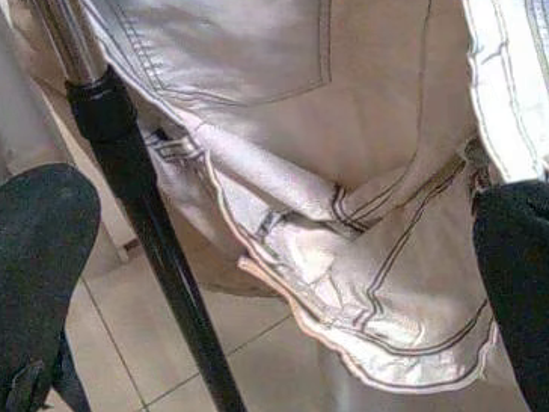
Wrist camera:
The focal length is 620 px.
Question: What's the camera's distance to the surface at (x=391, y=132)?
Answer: 397 millimetres

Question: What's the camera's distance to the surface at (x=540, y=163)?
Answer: 281 millimetres

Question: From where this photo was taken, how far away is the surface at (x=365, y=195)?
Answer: 427 millimetres

